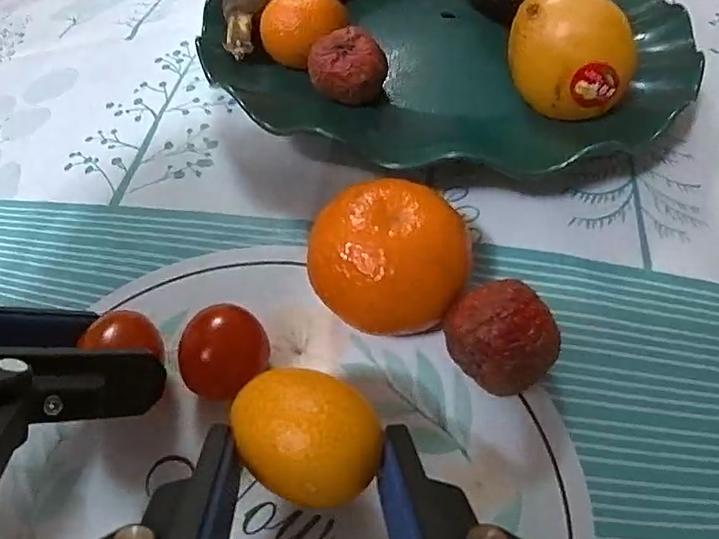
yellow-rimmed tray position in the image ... not in the image
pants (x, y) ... not found
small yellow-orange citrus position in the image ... (305, 436)
